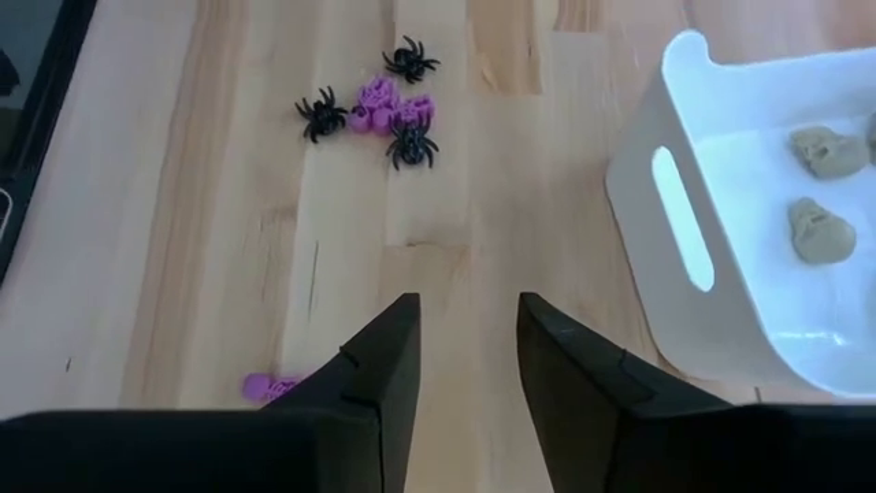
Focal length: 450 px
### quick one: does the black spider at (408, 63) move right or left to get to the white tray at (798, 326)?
right

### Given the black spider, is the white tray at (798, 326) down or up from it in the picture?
down

